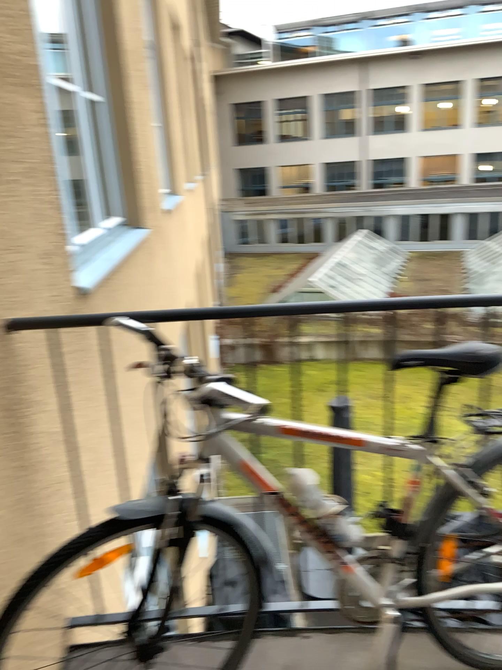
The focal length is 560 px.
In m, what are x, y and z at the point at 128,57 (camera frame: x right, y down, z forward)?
(-0.78, -1.73, 3.56)

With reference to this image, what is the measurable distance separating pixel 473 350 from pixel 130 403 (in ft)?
6.99

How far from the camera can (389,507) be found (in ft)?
4.58

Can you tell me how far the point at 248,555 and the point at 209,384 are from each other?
65 centimetres

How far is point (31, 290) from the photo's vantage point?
1730mm

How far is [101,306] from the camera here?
294 centimetres

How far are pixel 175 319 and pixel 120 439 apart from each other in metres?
1.55

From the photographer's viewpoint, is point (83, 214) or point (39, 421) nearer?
point (39, 421)

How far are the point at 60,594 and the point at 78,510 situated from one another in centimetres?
25

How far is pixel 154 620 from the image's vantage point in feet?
4.79

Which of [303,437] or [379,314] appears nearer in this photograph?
[303,437]

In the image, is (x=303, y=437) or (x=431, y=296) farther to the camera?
(x=431, y=296)

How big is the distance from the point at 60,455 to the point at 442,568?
119cm

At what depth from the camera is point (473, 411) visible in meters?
1.38

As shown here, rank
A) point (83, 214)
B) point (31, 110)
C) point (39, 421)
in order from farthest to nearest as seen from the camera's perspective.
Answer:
1. point (83, 214)
2. point (31, 110)
3. point (39, 421)

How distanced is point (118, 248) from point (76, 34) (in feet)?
5.08

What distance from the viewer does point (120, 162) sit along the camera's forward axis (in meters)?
3.72

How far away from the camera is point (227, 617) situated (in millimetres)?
1658

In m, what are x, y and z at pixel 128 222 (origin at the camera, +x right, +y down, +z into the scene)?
(-0.83, -0.72, 3.81)

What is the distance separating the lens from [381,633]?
1.62m

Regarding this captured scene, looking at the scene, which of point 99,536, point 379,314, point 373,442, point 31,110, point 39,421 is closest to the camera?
point 99,536

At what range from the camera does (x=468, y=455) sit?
1.40 metres

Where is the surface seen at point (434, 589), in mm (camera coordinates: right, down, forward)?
(484, 686, 1465)
